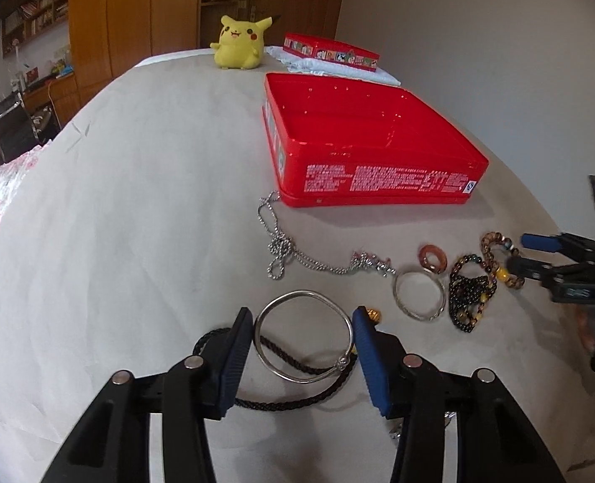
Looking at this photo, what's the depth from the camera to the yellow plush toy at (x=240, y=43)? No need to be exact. 474 millimeters
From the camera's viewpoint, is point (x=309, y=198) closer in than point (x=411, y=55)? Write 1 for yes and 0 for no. 1
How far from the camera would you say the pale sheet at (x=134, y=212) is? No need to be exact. 205 millimeters
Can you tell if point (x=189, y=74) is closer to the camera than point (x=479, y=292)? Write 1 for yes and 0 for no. 0
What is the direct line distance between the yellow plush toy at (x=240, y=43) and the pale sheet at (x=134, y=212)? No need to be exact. 525 millimeters
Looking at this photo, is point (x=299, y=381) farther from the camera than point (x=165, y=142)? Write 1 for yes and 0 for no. 0
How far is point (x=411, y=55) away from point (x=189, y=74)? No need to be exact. 1444 millimeters
